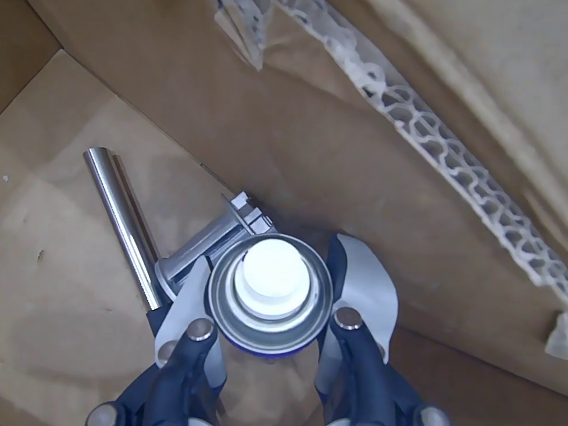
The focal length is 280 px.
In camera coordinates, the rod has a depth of 16.3 centimetres.
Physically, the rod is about 10.0 centimetres in length.
